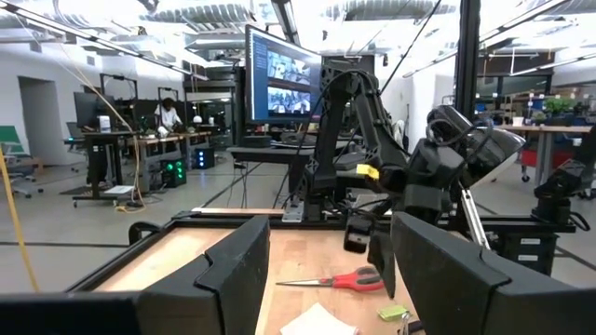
Let me know the depth of the spot at pixel <237, 46>. (in centimetres) Reply in plain English.
Answer:
By my estimate, the spot at pixel <237, 46> is 543 cm from the camera.
Let me know the depth of the spot at pixel <29, 204>. (in centimetres) Reply in plain English.
Answer:
By my estimate, the spot at pixel <29, 204> is 394 cm from the camera.
Let me know the depth of the spot at pixel <223, 87>. (in centimetres) Reply in plain English.
Answer:
By my estimate, the spot at pixel <223, 87> is 584 cm from the camera.
Let me know the depth of the spot at pixel <254, 143>. (in centimetres) Reply in plain English.
Answer:
By my estimate, the spot at pixel <254, 143> is 146 cm from the camera.
Let me know the depth of the spot at pixel <189, 33>. (in centimetres) Reply in plain English.
Answer:
By my estimate, the spot at pixel <189, 33> is 515 cm from the camera.
Let me know the depth of the spot at pixel <337, 182>. (in centimetres) Reply in plain English.
Answer:
By my estimate, the spot at pixel <337, 182> is 120 cm from the camera.
distance camera the spot at pixel <222, 139>
(in centimetres) Reply in plain English.
Answer:
The camera's distance to the spot at pixel <222, 139> comes out to 601 cm.
What is the distance between the spot at pixel <223, 87> and the spot at pixel <222, 139>, measured point to point, in centimetres? Reply in plain English.
Answer:
A string stretched from the spot at pixel <223, 87> to the spot at pixel <222, 139> would measure 99 cm.
